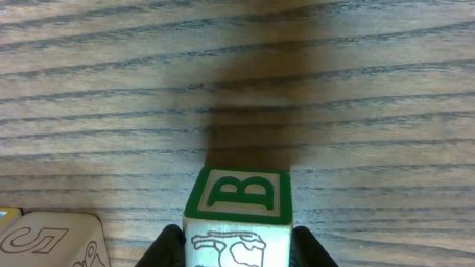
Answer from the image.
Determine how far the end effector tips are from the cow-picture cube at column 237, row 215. approx. 1.3 cm
